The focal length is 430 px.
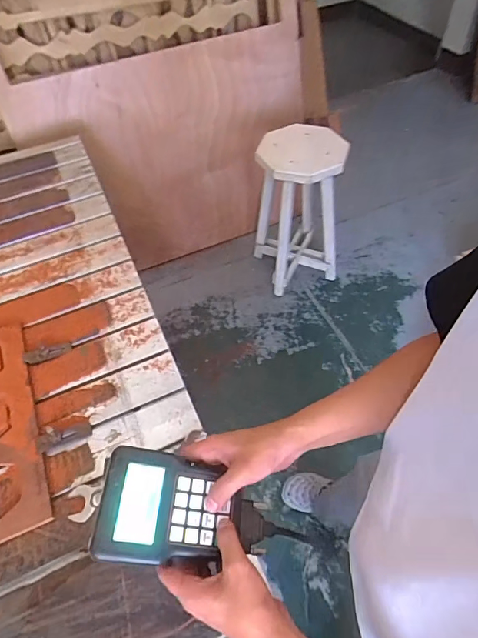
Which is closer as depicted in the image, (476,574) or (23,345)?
(476,574)

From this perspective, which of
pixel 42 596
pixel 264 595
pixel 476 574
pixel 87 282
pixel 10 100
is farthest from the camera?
pixel 10 100

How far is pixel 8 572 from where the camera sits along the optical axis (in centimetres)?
68.3

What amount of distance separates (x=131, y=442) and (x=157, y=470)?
1.170ft

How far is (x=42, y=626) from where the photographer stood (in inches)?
24.59

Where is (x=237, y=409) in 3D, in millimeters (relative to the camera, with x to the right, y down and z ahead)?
(-7, 332, 1585)

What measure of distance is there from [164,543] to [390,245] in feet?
6.439

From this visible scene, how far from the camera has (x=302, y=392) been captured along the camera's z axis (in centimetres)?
165.1

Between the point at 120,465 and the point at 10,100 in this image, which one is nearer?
the point at 120,465

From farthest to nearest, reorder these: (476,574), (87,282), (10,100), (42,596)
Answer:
(10,100) > (87,282) > (42,596) > (476,574)

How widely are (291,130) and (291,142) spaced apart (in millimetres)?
96

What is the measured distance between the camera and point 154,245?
2013mm

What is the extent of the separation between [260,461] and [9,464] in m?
0.550

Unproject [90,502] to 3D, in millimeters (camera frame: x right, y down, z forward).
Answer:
(-255, 313, 742)

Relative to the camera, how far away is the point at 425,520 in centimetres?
36.2

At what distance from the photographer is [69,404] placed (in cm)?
85.0

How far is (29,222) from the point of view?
1203 mm

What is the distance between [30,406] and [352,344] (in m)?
1.283

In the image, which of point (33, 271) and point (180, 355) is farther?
point (180, 355)

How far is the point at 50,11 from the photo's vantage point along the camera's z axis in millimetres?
1528

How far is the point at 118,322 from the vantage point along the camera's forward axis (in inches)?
38.17

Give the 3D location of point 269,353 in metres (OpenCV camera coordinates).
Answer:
(0.124, 0.141, 1.768)

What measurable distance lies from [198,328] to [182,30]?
4.030 ft
